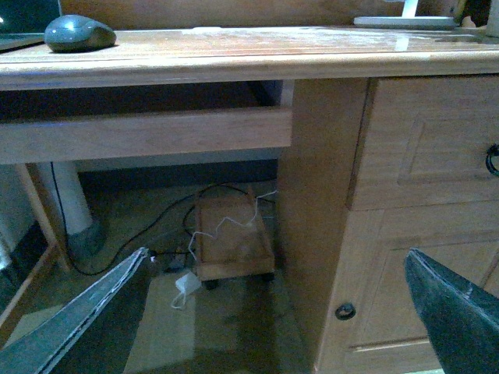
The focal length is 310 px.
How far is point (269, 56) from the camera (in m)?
0.34
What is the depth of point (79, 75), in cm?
31.8
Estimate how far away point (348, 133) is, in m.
0.46
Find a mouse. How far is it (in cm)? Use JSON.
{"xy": [80, 33], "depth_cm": 37.7}
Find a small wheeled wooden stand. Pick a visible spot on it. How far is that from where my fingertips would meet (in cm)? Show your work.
Where the fingertips would meet: pixel (274, 260), depth ≈ 10.0 cm
Small wheeled wooden stand: pixel (231, 242), depth ≈ 109.0 cm
Forward = object depth - fingertip depth = 109.0 - 10.0 = 99.0 cm
Right of the fingertips ≈ -7.0 cm
Down from the fingertips ≈ 16.0 cm
Straight-line distance = √(forward² + right² + down²) = √(99.0² + (-7.0)² + 16.0²) = 100.5 cm
